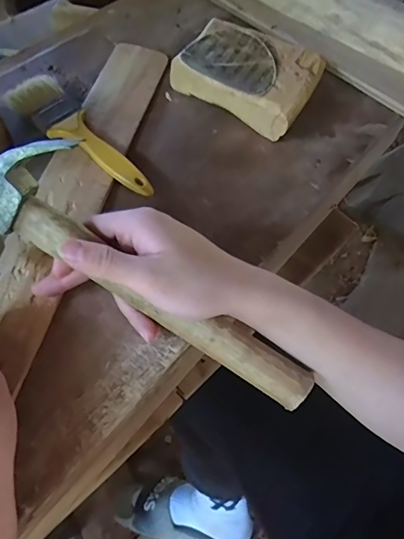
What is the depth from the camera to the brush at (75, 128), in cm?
40.7
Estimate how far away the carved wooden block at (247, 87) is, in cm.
44.5
